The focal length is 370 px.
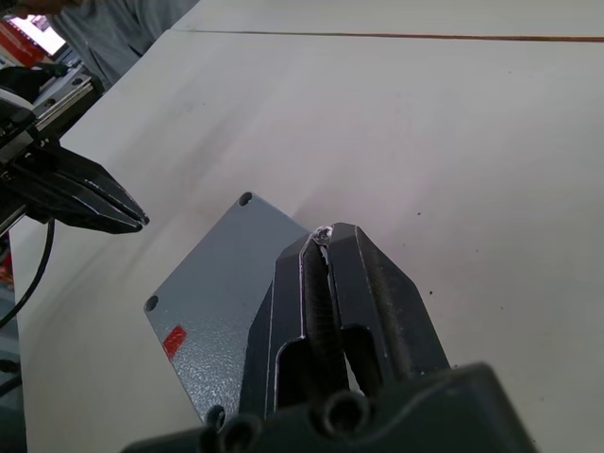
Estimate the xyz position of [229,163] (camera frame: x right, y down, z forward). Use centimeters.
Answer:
(-5.9, -4.9, 29.7)

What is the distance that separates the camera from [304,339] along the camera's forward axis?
65 millimetres

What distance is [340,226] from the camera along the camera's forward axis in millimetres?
93

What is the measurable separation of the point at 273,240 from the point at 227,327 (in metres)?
0.04

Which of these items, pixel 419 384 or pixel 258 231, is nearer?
pixel 419 384

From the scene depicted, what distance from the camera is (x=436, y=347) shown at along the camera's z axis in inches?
2.56

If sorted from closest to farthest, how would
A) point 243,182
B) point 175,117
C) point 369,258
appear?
point 369,258 → point 243,182 → point 175,117

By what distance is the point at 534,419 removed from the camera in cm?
12.4

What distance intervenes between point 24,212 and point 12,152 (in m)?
0.03

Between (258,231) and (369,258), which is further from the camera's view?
(258,231)

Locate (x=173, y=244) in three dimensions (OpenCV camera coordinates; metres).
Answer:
(-0.099, 0.016, 0.278)

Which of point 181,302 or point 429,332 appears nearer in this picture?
point 429,332

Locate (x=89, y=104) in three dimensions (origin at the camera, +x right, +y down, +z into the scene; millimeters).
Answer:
(-127, -71, 216)

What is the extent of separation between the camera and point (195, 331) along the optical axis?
0.443ft

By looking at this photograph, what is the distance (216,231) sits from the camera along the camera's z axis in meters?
0.16

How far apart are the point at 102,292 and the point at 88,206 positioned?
15.3 cm

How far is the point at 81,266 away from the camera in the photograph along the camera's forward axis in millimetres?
324

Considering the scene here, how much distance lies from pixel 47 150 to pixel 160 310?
10.7 centimetres

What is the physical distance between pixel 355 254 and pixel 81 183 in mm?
153

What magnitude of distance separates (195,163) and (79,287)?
0.470ft

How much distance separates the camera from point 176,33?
58.6 cm

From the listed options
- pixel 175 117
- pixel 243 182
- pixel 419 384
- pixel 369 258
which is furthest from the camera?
pixel 175 117

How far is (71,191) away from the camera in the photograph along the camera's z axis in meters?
0.17
